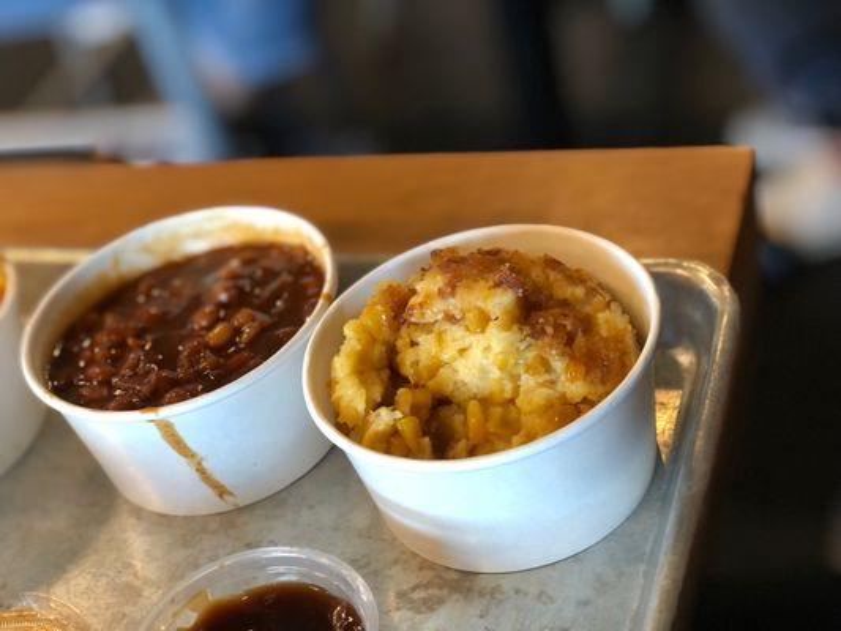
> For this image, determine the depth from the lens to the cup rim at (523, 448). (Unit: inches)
16.4in
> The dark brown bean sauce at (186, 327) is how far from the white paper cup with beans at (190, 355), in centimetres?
2.0cm
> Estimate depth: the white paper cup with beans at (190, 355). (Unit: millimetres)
494mm
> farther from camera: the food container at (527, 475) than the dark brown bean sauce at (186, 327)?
no
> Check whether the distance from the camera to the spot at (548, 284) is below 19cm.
no
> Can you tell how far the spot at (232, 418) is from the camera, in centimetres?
47.6cm
